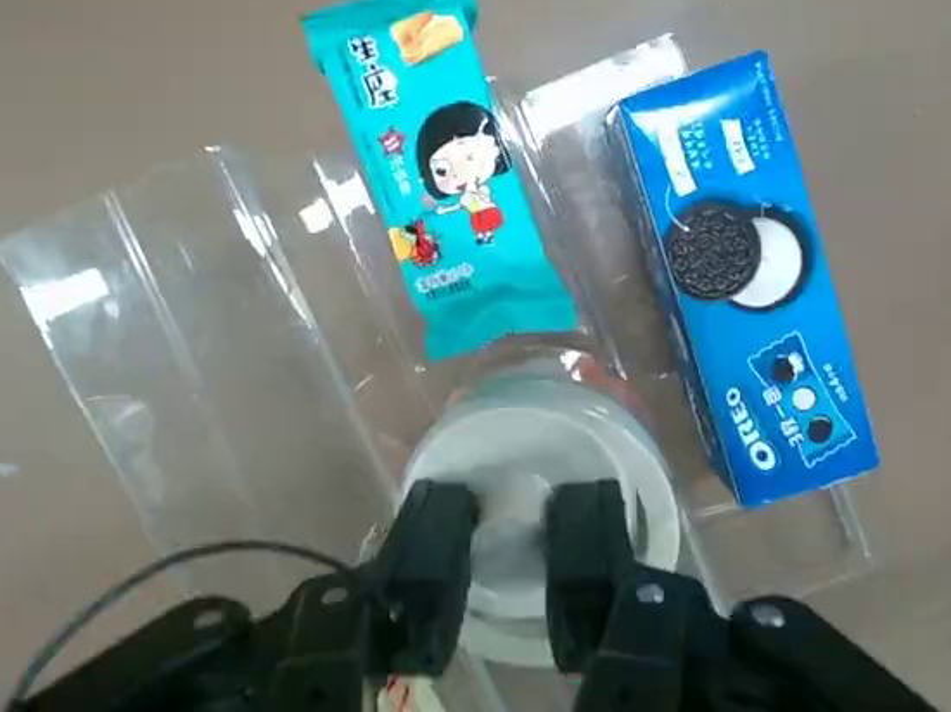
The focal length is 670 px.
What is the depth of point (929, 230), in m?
0.347
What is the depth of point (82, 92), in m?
0.326
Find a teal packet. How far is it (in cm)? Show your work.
Position in the image: (398, 56)
Endpoints: (372, 194), (505, 150)
Size in pixels = sqrt((505 - 372)^2 + (194 - 150)^2) = 140 px
Physical size ≈ 4.6 cm
Distance from the camera = focal length * physical size / size in pixels = 670 * 4.6 / 140 = 22.0 cm
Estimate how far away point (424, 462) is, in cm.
16.0
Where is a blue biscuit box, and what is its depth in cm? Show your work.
Position in the image: (728, 228)
Endpoints: (685, 76), (803, 492)
Size in pixels = sqrt((803 - 685)^2 + (492 - 76)^2) = 432 px
Physical size ≈ 17.4 cm
Distance from the camera = focal length * physical size / size in pixels = 670 * 17.4 / 432 = 27.0 cm
